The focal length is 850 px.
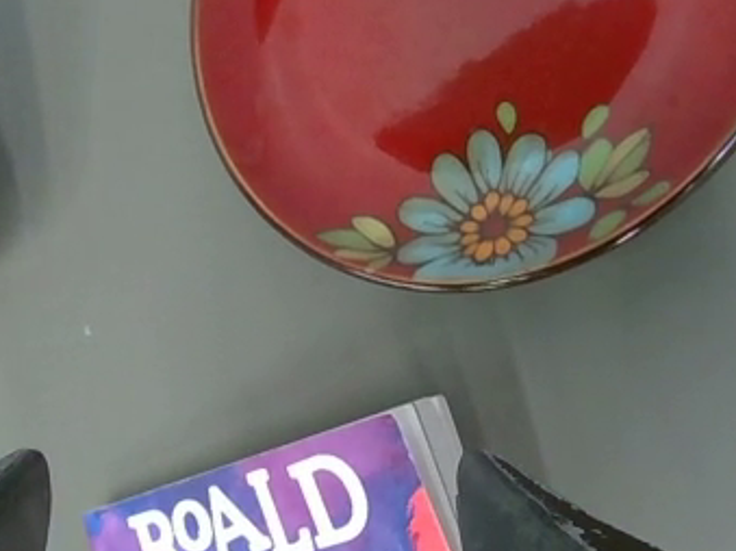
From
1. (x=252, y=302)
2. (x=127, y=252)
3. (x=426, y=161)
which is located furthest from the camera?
(x=127, y=252)

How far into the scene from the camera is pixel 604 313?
218mm

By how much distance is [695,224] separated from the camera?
8.31 inches

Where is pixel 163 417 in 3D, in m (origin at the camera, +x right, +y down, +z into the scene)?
(-0.067, 0.046, 0.271)

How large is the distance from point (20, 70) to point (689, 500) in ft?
0.856

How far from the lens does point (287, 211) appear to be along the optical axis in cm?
23.4

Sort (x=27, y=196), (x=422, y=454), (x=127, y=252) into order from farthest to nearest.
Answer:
(x=27, y=196)
(x=127, y=252)
(x=422, y=454)

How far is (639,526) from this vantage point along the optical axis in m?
0.210

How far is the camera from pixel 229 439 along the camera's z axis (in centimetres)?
26.0

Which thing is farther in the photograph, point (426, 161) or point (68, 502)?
point (68, 502)

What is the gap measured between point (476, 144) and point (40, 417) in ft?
0.592

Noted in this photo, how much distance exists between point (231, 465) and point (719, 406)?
0.415 ft

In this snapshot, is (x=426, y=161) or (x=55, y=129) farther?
(x=55, y=129)

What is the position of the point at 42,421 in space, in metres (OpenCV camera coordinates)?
(-0.117, 0.052, 0.292)

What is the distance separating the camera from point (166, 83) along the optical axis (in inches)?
10.95

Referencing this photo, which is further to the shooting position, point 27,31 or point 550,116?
point 27,31

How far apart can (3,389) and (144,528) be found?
0.089m

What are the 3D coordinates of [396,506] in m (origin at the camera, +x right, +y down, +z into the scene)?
(0.007, 0.057, 0.208)

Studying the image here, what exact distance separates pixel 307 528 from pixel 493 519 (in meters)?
0.108

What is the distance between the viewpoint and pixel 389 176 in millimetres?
232

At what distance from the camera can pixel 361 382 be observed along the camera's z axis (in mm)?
243

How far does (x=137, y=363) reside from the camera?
276 millimetres

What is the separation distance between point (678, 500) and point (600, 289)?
54 millimetres
